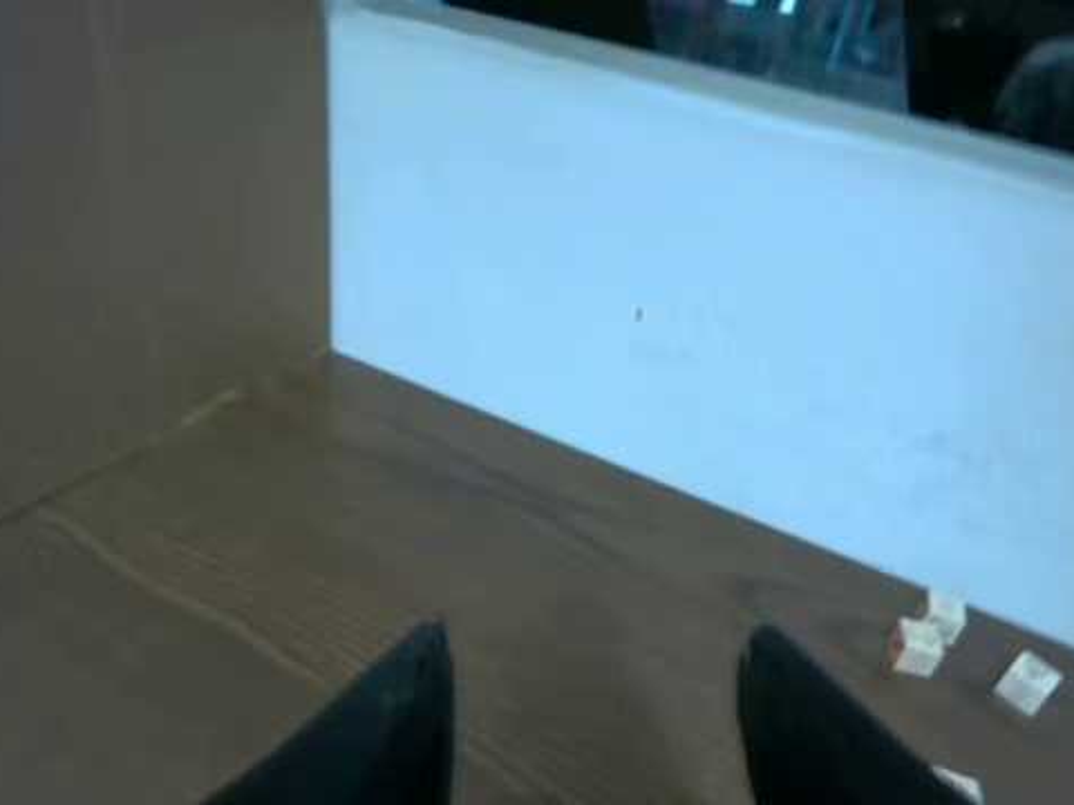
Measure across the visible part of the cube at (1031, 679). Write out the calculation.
Physical size ≈ 4.2 cm
Endpoints: (1011, 706), (1043, 663)
Apparent size = √((1043 − 1011)² + (706 − 663)²) = 54 px
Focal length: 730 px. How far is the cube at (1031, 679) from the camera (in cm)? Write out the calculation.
Distance from the camera = focal length × physical size ÷ apparent size = 730 × 4.2 ÷ 54 = 56.8 cm
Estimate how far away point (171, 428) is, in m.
0.663
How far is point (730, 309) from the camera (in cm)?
62.0
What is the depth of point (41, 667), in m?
0.452
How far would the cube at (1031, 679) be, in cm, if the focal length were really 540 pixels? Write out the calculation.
Distance from the camera = focal length × physical size ÷ apparent size = 540 × 4.2 ÷ 54 = 42.0 cm
